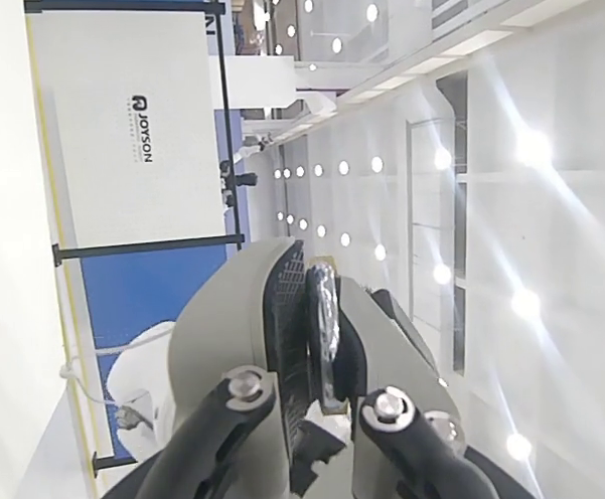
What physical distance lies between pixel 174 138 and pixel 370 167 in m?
8.789

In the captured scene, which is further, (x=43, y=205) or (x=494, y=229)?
(x=494, y=229)

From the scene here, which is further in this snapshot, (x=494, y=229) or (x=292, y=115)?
(x=292, y=115)

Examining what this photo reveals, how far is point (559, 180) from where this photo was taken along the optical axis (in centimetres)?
782.8

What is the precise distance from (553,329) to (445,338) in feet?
8.067

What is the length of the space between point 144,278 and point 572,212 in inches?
281.89

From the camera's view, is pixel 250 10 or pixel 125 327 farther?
pixel 250 10

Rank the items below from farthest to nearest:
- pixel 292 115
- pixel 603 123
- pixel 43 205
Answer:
1. pixel 292 115
2. pixel 603 123
3. pixel 43 205

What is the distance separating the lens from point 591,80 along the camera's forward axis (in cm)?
708.7

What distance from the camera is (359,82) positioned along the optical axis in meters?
10.534

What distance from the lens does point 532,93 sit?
26.345 ft

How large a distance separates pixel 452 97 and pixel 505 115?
4.404 feet

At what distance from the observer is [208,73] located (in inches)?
118.59

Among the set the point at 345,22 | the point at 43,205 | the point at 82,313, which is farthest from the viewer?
the point at 345,22

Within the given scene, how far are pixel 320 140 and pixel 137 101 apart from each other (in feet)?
33.084

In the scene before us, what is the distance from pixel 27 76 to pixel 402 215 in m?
10.411

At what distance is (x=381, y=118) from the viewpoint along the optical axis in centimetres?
1100.3

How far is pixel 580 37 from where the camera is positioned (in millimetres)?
7114

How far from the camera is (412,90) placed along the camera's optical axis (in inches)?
403.16

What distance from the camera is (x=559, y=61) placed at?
7497mm

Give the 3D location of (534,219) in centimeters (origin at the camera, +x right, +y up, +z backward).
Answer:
(409.4, 53.3, -833.9)

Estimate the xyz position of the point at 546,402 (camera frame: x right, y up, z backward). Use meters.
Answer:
(4.483, -2.810, -8.370)

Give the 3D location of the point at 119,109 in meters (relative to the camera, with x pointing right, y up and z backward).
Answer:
(-1.087, 0.831, -2.961)
